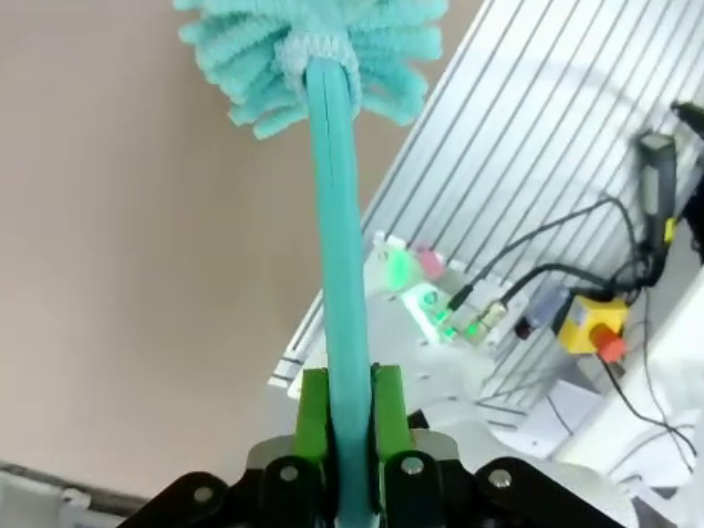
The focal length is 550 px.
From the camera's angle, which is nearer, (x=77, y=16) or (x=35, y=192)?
(x=77, y=16)

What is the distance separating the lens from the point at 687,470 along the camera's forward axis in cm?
74.0

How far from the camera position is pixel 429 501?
0.092 m

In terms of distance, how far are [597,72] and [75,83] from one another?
540mm

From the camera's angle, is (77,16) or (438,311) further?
(438,311)

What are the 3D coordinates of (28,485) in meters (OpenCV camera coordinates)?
(-1.167, 0.819, 1.668)

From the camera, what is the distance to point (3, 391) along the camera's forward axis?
430 millimetres

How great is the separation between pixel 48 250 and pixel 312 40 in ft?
1.097

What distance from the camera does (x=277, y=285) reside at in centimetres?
44.3

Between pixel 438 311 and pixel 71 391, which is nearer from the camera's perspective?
pixel 71 391

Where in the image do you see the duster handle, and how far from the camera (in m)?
(338, 262), 0.126 m

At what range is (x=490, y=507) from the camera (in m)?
0.096

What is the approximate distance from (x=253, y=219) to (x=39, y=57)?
195mm

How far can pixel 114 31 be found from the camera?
314 millimetres

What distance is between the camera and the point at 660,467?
814 millimetres

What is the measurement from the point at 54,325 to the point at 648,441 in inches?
34.05

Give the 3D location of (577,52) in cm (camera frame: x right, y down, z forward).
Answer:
(25.5, -23.4, 55.6)

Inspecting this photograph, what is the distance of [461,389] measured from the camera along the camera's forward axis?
1.819ft
